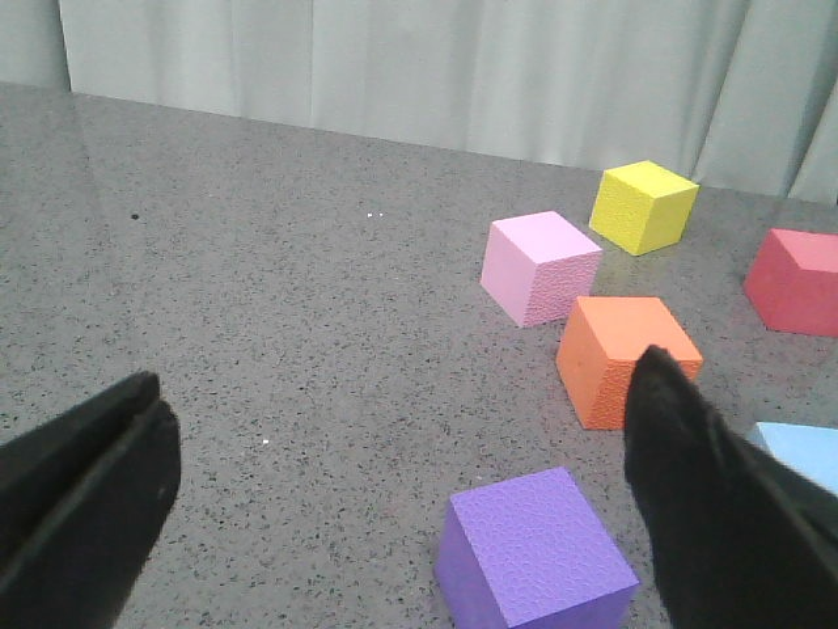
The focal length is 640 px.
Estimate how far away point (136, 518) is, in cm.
8.5
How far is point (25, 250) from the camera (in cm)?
50.1
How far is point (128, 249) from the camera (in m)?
0.517
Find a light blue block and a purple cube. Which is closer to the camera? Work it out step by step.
Light blue block: at (801, 455), depth: about 32.8 cm
Purple cube: at (534, 551), depth: about 26.8 cm
Compare the depths: 26.8 < 32.8
Answer: purple cube
